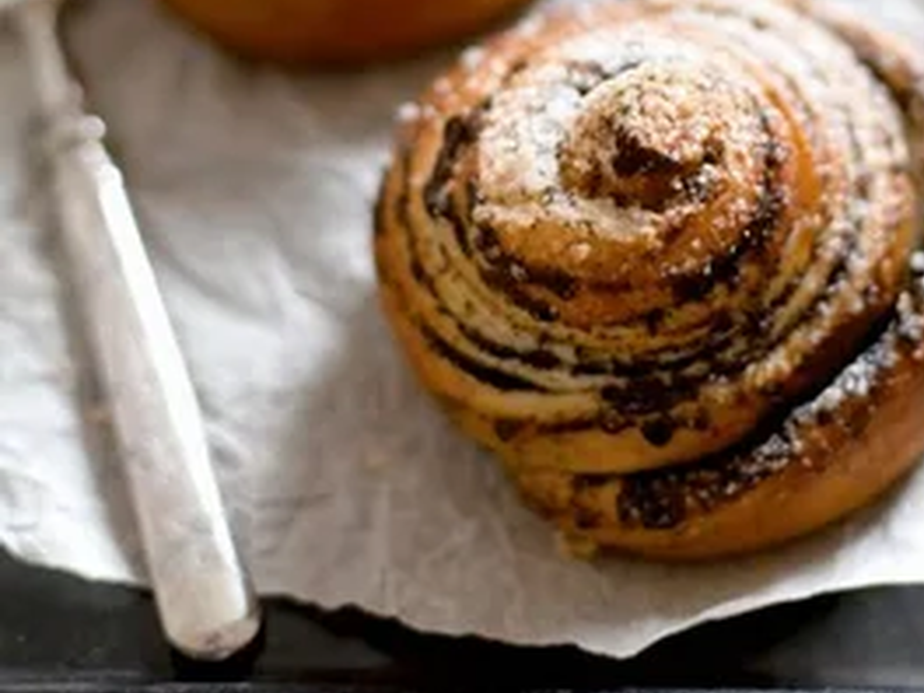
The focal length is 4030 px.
**Question:** distance the golden brown bun at (691,264) and the spoon handle at (141,372)
No need to be exact. Say it as you would aloud.
**Answer:** Nine centimetres.

**Question:** i need the depth for the golden brown bun at (691,264)
No need to be exact. Say it as you would aloud.
**Answer:** Fifty-nine centimetres.

**Question:** what depth is the spoon handle at (141,372) at
No need to be exact. Say it as you would aloud.
**Answer:** Sixty-one centimetres.

**Question:** What distance is point (698,134) from the camera at? No need to be exact. Say it as you would aloud.
**Answer:** Fifty-nine centimetres.

**Question:** How far away from the viewer does point (92,204) sit? No need to be exact. Say it as you would aloud.
**Answer:** Sixty-three centimetres.

**Question:** From point (92,204), how far is point (677,600)? No need to be exact. Say it as you would aloud.
**Answer:** Eleven centimetres.

